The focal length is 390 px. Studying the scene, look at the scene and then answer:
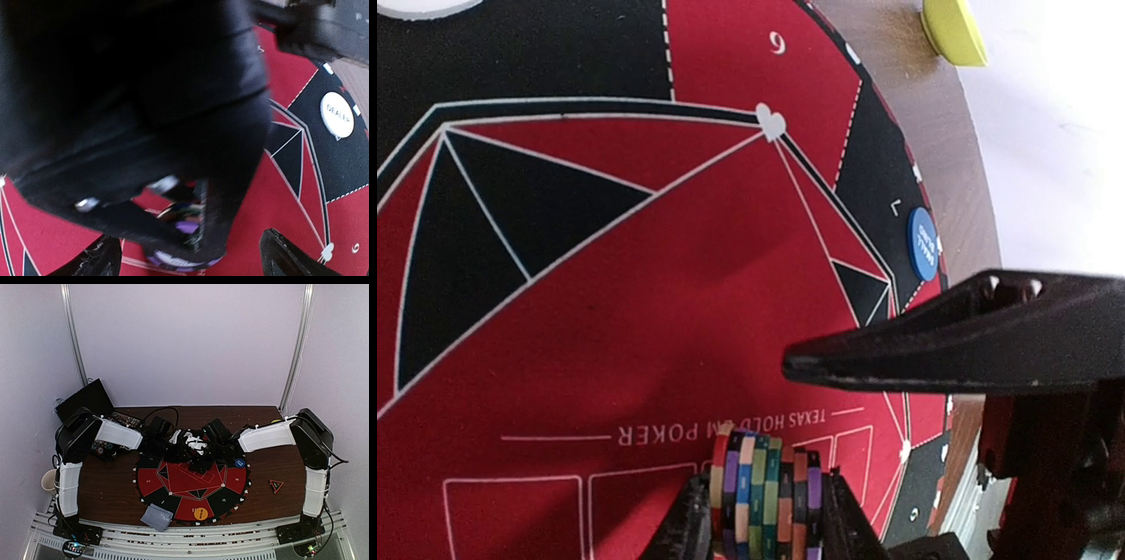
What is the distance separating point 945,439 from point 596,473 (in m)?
0.285

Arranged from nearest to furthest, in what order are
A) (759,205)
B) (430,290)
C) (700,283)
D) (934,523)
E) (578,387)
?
(430,290) → (578,387) → (700,283) → (759,205) → (934,523)

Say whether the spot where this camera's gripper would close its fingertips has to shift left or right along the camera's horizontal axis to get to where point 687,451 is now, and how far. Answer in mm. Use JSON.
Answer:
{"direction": "left", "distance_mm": 23}

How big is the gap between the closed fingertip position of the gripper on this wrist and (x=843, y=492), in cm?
2.3

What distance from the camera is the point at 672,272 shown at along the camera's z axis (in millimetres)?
108

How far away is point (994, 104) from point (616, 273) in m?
0.585

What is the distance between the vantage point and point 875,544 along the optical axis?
0.061 metres

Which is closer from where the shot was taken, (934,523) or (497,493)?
(497,493)

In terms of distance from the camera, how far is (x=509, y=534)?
0.068 meters

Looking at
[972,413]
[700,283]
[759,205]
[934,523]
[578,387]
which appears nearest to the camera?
[578,387]

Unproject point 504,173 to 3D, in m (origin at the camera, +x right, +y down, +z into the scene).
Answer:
(-0.059, -0.027, 0.074)

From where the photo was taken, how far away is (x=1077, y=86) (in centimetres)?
37.1

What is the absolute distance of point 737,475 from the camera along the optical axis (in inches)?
3.47

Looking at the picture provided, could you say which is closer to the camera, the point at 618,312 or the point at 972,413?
the point at 618,312

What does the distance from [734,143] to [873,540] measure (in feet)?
0.397

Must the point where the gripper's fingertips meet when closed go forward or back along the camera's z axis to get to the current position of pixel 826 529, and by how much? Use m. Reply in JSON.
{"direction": "back", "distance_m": 0.019}

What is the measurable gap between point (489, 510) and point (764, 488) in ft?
0.216

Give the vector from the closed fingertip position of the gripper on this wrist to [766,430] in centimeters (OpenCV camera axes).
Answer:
(0.0, -0.4, 3.9)

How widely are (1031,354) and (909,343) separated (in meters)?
0.026

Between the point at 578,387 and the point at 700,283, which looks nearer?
the point at 578,387

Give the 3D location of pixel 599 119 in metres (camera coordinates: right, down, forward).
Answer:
(-0.043, -0.046, 0.092)

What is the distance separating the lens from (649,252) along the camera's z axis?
0.103m

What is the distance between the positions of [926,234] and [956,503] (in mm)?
285

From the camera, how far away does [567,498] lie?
0.080 m

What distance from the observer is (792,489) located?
8.4 centimetres

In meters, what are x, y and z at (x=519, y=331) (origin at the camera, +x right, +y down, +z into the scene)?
(-0.055, 0.009, 0.077)

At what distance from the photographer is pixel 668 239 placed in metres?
0.108
